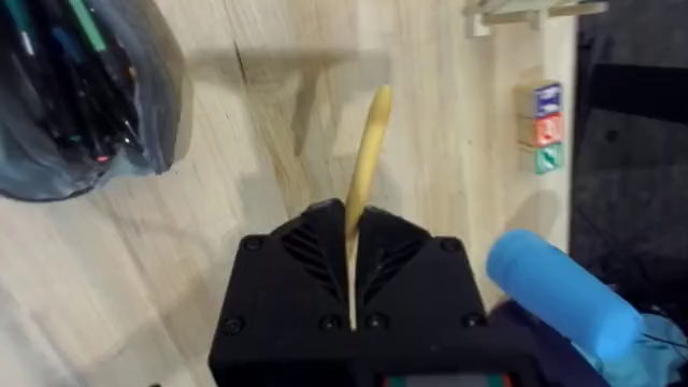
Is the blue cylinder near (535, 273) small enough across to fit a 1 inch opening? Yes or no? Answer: no
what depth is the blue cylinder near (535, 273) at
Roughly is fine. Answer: roughly 16 inches
